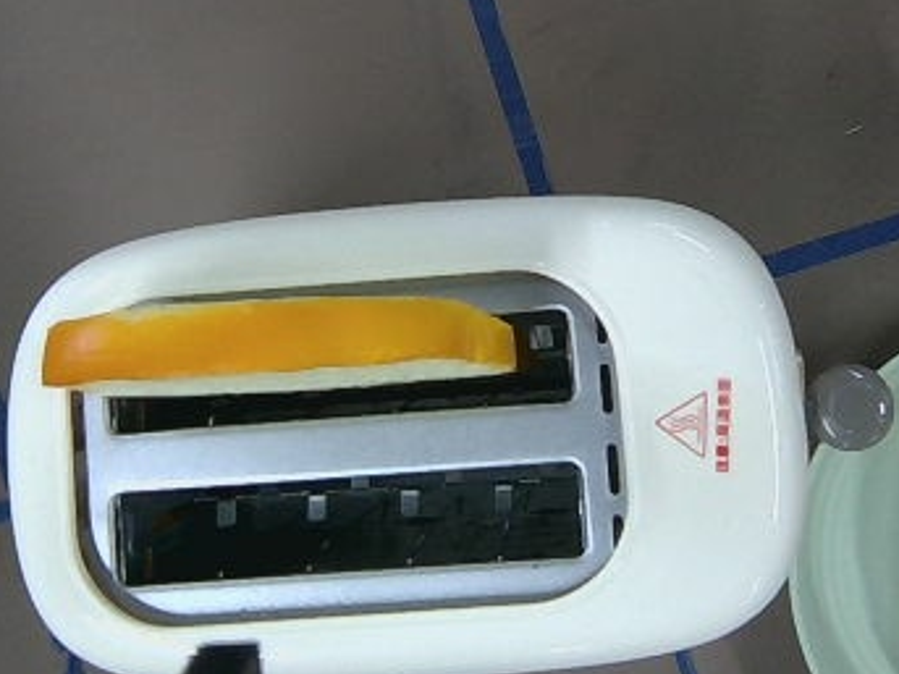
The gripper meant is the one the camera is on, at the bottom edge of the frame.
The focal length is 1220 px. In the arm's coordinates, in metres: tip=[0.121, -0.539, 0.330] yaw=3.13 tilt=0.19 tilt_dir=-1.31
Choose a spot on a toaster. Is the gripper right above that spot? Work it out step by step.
Toaster: pixel (585, 507)
Spot straight below the gripper: (615, 477)
Gap right in the picture ≈ -0.009 m
Gap up in the picture ≈ -0.008 m
Picture right, in the arm's axes = (cos(yaw), sin(yaw)) = (cos(3.13), sin(3.13)) = (-1.000, 0.012)
Picture up, in the arm's axes = (-sin(yaw), cos(yaw)) = (-0.012, -1.000)
Move = gap right * picture right + gap up * picture up = -0.009 * (-1.000, 0.012) + (-0.008) * (-0.012, -1.000) = (0.009, 0.008) m
New position = tip + move = (0.121, -0.539) + (0.009, 0.008) = (0.130, -0.531) m
Distance to move = sqrt(0.009^2 + 0.008^2) = 0.012 m
Lined up (within 0.02 m)? 0.012 < 0.02, so yes
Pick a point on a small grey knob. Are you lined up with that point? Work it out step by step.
Small grey knob: pixel (853, 410)
Spot straight below the gripper: (615, 477)
Gap right in the picture ≈ 0.067 m
Gap up in the picture ≈ 0.016 m
Picture right, in the arm's axes = (cos(yaw), sin(yaw)) = (cos(3.13), sin(3.13)) = (-1.000, 0.012)
Picture up, in the arm's axes = (-sin(yaw), cos(yaw)) = (-0.012, -1.000)
Move = gap right * picture right + gap up * picture up = 0.067 * (-1.000, 0.012) + 0.016 * (-0.012, -1.000) = (-0.067, -0.015) m
New position = tip + move = (0.121, -0.539) + (-0.067, -0.015) = (0.054, -0.554) m
Distance to move = sqrt((-0.067)^2 + (-0.015)^2) = 0.069 m
Lined up (within 0.02 m)? 0.069 >= 0.02, so no
